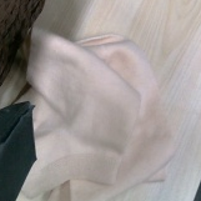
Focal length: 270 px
depth diff the surface at (157, 111) - the crumpled pale peach cloth located at (96, 121) (mm)	36
the surface at (121, 99) distance from lens (mm)	174
the surface at (124, 36) or the surface at (51, 160) farther away	surface at (124, 36)
